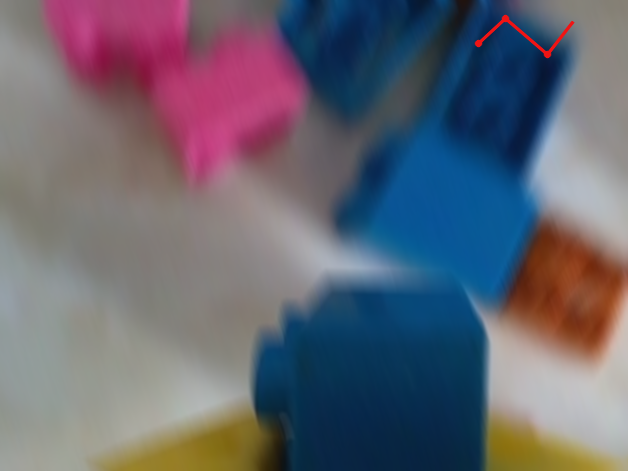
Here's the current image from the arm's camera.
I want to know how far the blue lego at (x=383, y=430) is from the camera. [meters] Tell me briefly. Estimated at 0.067 metres.
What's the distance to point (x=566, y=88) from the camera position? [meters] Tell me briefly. Point (x=566, y=88) sits about 0.211 metres away.
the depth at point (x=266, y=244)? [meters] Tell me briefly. Point (x=266, y=244) sits about 0.188 metres away.
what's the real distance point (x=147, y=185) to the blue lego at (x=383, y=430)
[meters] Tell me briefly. 0.132 metres or so.
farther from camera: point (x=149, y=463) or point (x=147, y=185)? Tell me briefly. That's point (x=147, y=185).
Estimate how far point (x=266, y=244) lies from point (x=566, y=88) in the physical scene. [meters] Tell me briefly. Looks like 0.108 metres.
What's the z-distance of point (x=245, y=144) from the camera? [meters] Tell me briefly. 0.179 metres from the camera.
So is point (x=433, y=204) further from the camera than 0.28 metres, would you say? no
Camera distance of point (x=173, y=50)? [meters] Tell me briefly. Its depth is about 0.163 metres.
